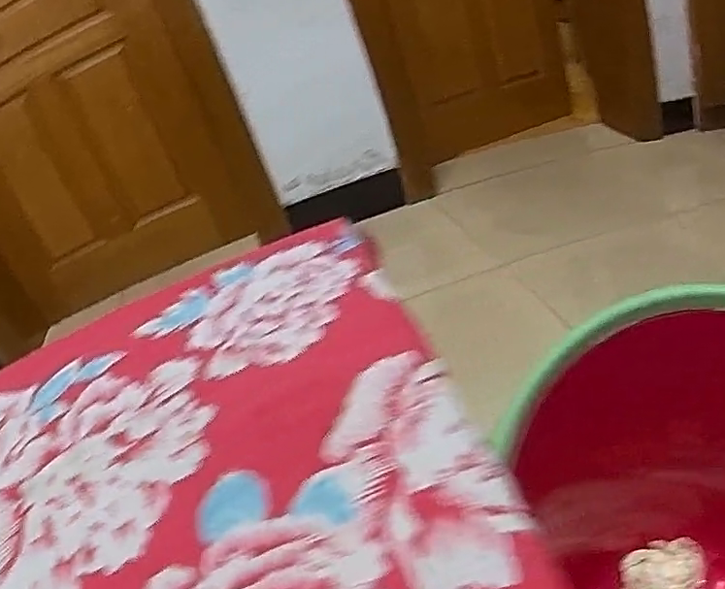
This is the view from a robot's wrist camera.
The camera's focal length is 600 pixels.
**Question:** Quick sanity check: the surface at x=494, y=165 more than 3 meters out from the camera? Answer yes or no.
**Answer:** no

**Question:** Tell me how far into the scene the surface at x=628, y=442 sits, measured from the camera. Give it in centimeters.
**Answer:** It's about 34.0 centimeters away.

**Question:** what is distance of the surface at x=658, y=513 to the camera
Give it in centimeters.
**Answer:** 38.3 centimeters.

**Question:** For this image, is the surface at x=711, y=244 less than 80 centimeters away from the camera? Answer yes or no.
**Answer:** no

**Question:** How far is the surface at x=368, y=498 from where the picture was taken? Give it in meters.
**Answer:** Close to 0.222 meters.

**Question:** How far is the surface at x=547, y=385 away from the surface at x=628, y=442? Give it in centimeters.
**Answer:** Best guess: 9.1 centimeters.

